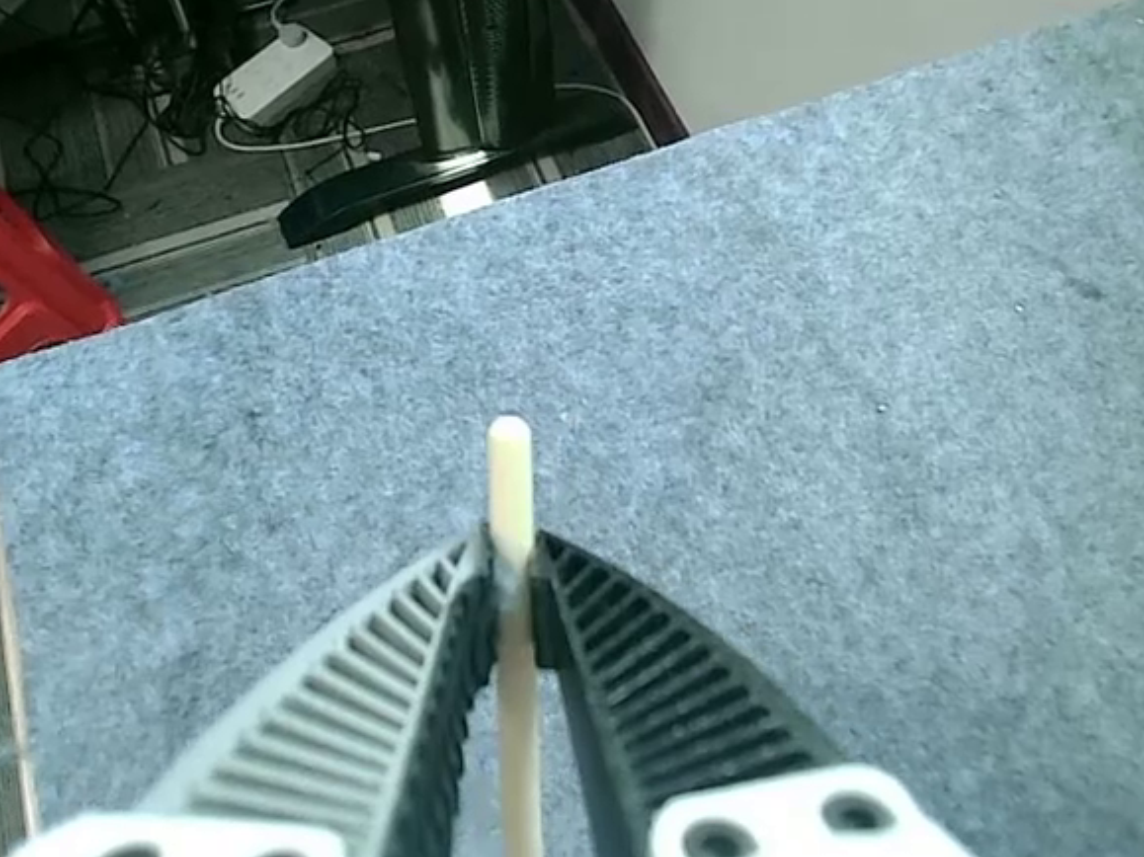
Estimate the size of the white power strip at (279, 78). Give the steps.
Real size ≈ 16.1 cm
Edges: (234, 117), (323, 41)
Size in the image = √((323 - 234)² + (117 - 41)²) = 117 px
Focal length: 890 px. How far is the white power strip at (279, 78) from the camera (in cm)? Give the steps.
Depth = focal length × real size / size in the image = 890 × 16.1 / 117 = 122.5 cm
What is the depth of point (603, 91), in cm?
120.3
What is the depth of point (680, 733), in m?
0.089
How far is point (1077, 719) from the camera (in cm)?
26.6
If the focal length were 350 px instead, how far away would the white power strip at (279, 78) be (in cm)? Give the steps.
Depth = focal length × real size / size in the image = 350 × 16.1 / 117 = 48.2 cm
